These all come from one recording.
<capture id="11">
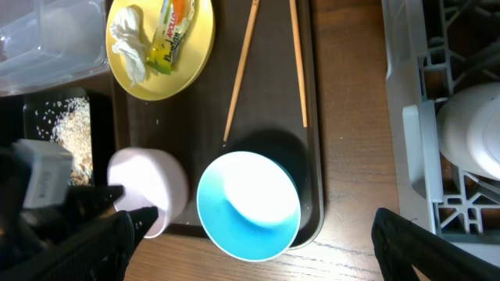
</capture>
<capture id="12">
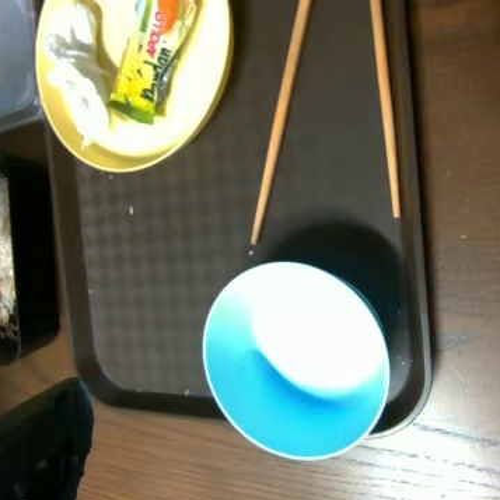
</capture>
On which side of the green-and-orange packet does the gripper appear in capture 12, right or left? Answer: right
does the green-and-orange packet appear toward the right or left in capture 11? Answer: left
